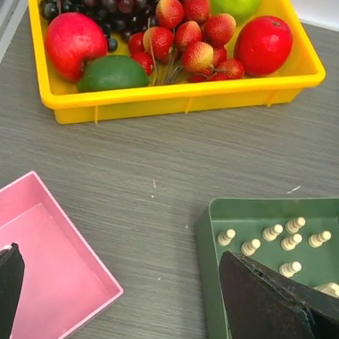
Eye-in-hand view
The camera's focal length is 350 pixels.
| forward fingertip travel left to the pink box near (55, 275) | 11.0 cm |
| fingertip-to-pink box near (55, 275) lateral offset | left: 7.7 cm |
